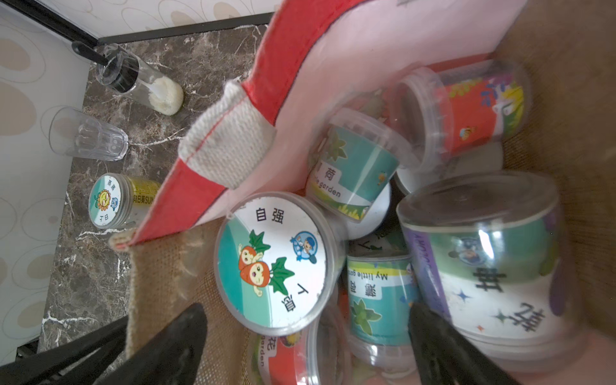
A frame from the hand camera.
How far ahead of your fingertips is the seed jars located at (363, 170), counting only the way the gripper faces, in mm? Reply in plain English.
=> The seed jars located at (363, 170) lies ahead of the gripper tips, along the gripper axis, by 82 mm.
What lateral correction lines the TCP up with the radish-lid jar located at (273, 262), in mm? Reply in plain English.
=> Seen from the wrist camera, the radish-lid jar located at (273, 262) is offset from the fingertips by 22 mm left.
What lateral correction lines the TCP up with the sunflower jar located at (106, 200), in mm? Reply in plain English.
=> Centering the tool tip on the sunflower jar located at (106, 200) calls for a sideways translation of 318 mm left.
how far is the seed jars located at (363, 170) off the gripper line vertically in the hand cam
(in mm) Reply in plain English.
=> In the tool frame, the up-or-down offset from the tool line to the seed jars located at (363, 170) is 31 mm up.
In the left-right direction, how far is the seed jars located at (363, 170) from the fingers, in mm? Reply in plain English.
=> The lateral shift required before the jaws line up with the seed jars located at (363, 170) is 40 mm right.
Teleop check — nudging the hand 60 mm forward, would it still be short of the radish-lid jar located at (273, 262)?
=> No.
Tell me the distance from the viewpoint to the sunflower jar located at (106, 200). (in mm) Reply in plain English.
=> The distance between the lens and the sunflower jar located at (106, 200) is 339 mm.
